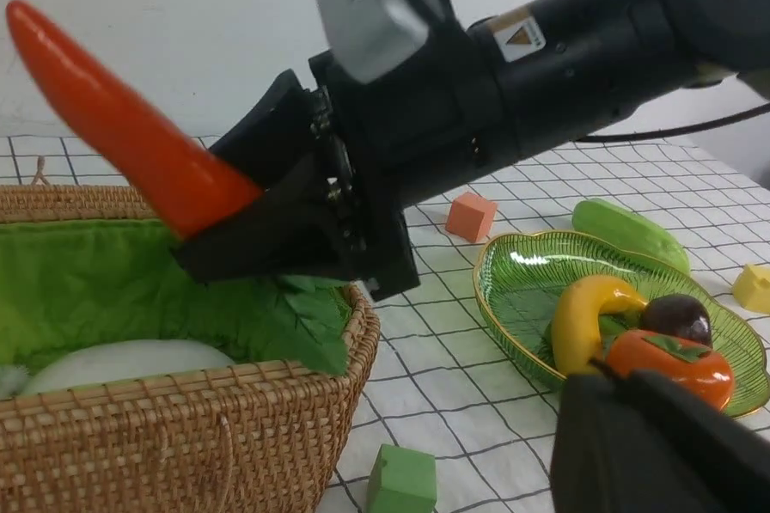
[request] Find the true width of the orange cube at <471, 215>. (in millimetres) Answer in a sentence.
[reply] The physical width of the orange cube at <471, 215> comes out to 45 millimetres.
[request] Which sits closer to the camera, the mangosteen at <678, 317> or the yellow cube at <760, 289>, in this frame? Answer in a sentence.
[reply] In the depth comparison of the mangosteen at <678, 317> and the yellow cube at <760, 289>, the closer one is the mangosteen.
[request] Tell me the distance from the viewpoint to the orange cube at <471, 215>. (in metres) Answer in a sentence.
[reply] Measured from the camera, the orange cube at <471, 215> is 0.780 metres away.
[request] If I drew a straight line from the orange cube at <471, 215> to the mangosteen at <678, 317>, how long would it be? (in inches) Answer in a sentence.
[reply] Measured point to point, the orange cube at <471, 215> and the mangosteen at <678, 317> are 8.8 inches apart.
